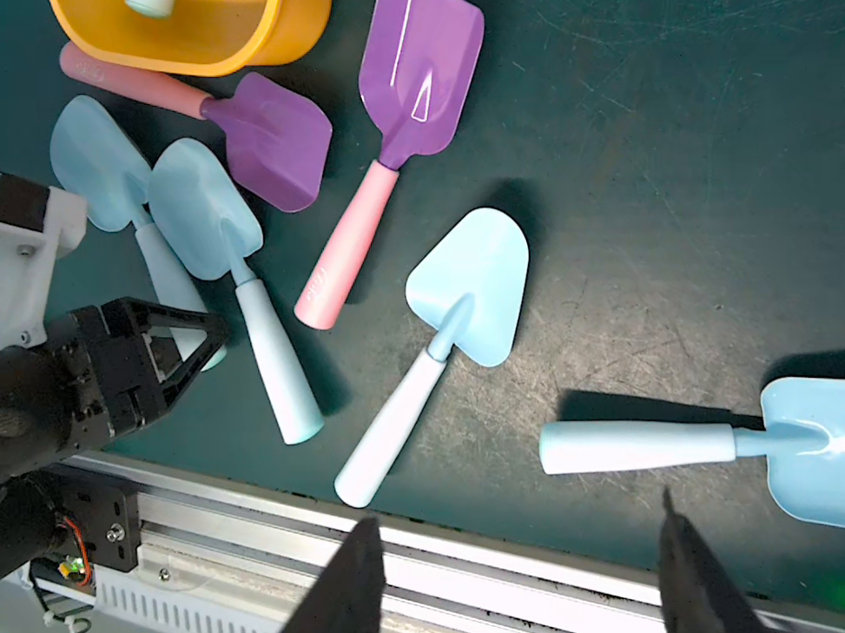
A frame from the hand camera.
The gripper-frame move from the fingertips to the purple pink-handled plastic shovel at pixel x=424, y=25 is 49 millimetres to the left, 39 millimetres up and 271 millimetres forward.
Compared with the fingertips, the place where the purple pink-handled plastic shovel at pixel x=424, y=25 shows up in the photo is higher.
